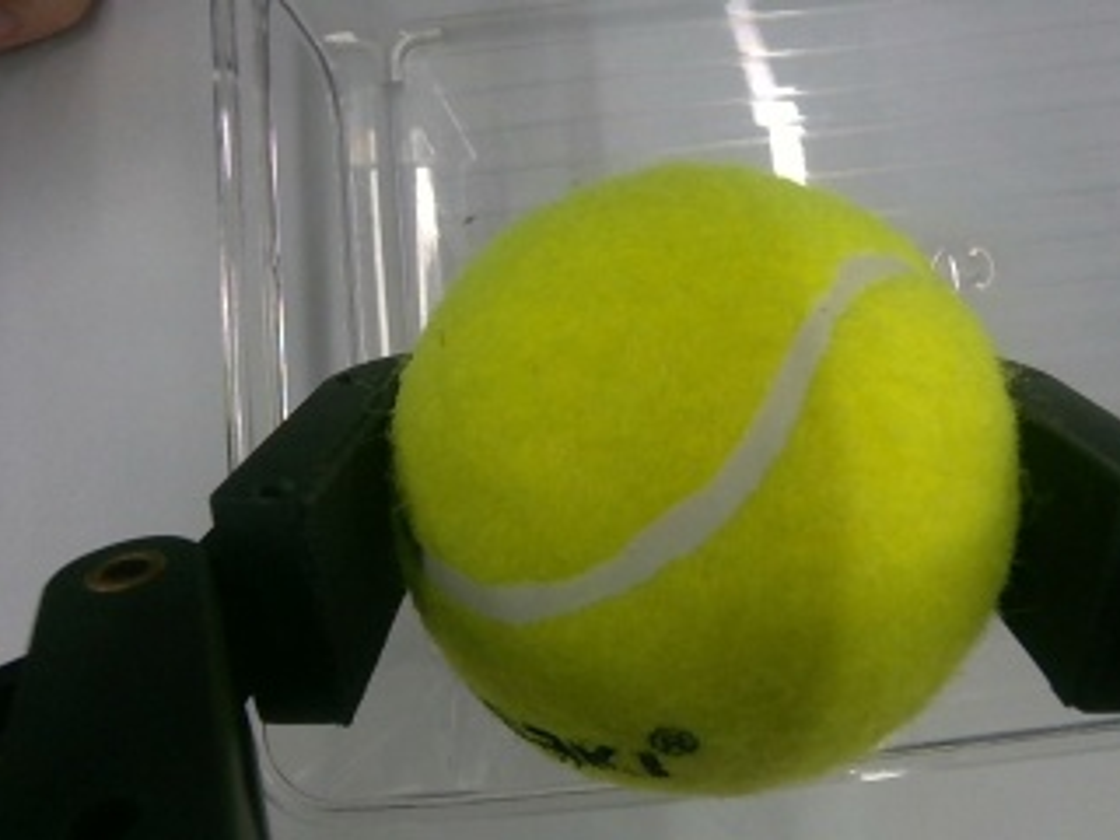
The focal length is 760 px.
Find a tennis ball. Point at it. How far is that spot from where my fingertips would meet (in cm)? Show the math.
Where the fingertips would meet: pixel (685, 463), depth ≈ 11.2 cm
Tennis ball: pixel (705, 446), depth ≈ 6.5 cm
Ahead = object depth - fingertip depth = 6.5 - 11.2 = -4.7 cm
Right of the fingertips ≈ -0.2 cm
Down from the fingertips ≈ -0.4 cm
Straight-line distance = √(ahead² + right² + down²) = √((-4.7)² + (-0.2)² + (-0.4)²) = 4.7 cm
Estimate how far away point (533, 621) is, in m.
0.069
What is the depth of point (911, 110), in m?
0.186
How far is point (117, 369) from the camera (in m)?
0.182
